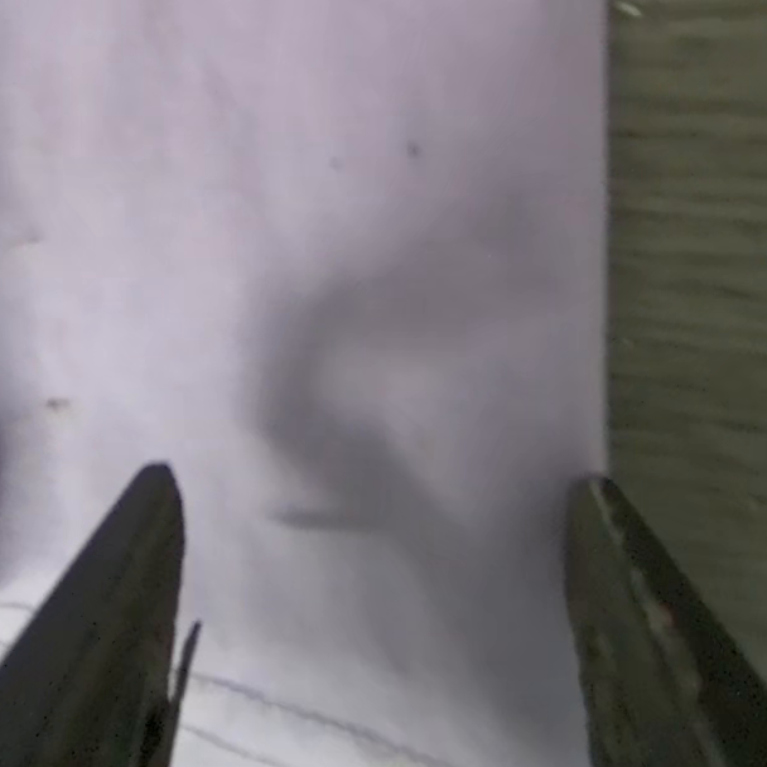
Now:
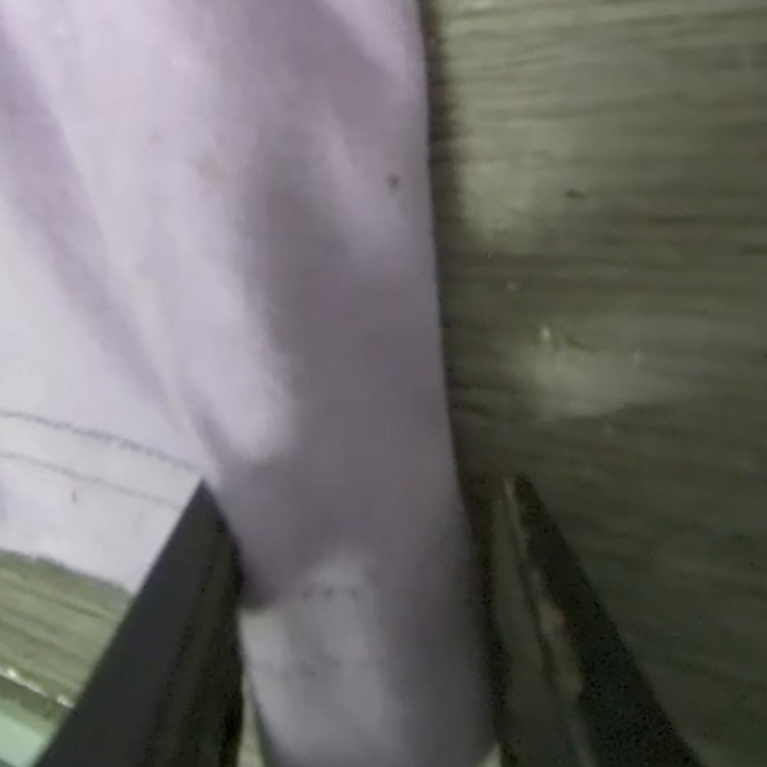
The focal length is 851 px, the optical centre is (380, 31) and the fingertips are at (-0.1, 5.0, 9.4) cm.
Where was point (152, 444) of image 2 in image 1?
[288, 699]
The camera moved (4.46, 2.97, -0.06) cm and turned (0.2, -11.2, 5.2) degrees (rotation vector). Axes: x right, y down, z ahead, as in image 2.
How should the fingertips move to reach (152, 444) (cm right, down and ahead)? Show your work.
In image 1: (288, 699)
Lens distortion: small
Without the rotation = (288, 699) rotated by (-0.2, 11.2, -5.2) degrees = (516, 705)
Shift in x = 516 - 152 = 364 px
Pixels from centre = 516 - 380 = 136 px
Depth = (focal length * move right - pixels from centre * move ahead) / shift = (851 * 4.46 - 136 * (-0.06)) / 364 = (3795.46 - (-8.16)) / 364 = 3803.62 / 364 = 10.4 cm
Right of the camera ≈ -2.8 cm
Down from the camera ≈ 4.8 cm
From the fingertips = (right, down, depth) - fingertips = (-2.8, 4.8, 10.4) - (-0.1, 5.0, 9.4) = (-2.7, -0.2, 1.0) cm
Between the fingers? maybe
